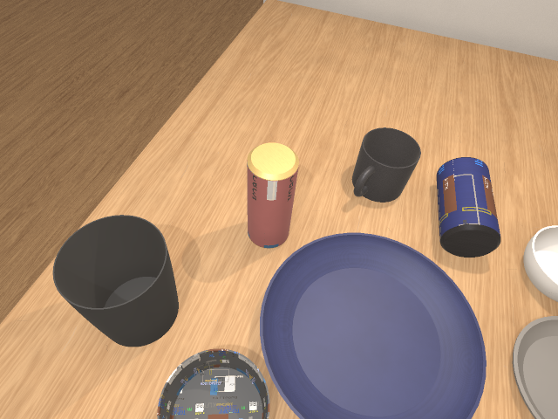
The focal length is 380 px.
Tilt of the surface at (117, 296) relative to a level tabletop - 1°
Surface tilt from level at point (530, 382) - 1°
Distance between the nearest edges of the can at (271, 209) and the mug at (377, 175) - 0.093 m
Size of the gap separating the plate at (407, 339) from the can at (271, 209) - 0.026 m
